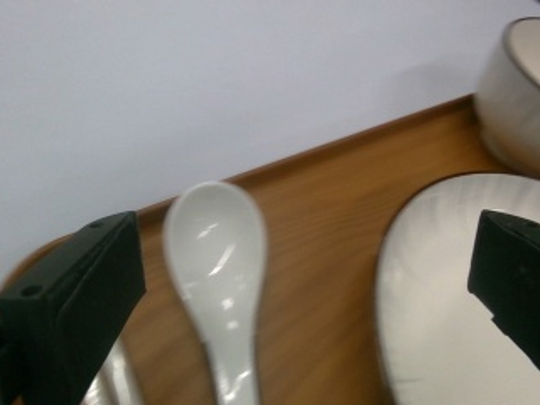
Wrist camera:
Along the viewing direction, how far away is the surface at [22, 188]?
approximately 174 mm

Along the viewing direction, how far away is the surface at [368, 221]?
approximately 198 mm

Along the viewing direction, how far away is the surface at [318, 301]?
approximately 166 mm

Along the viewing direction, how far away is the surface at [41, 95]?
approximately 207 mm

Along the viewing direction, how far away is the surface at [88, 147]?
approximately 194 mm

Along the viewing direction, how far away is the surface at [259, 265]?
approximately 159 mm

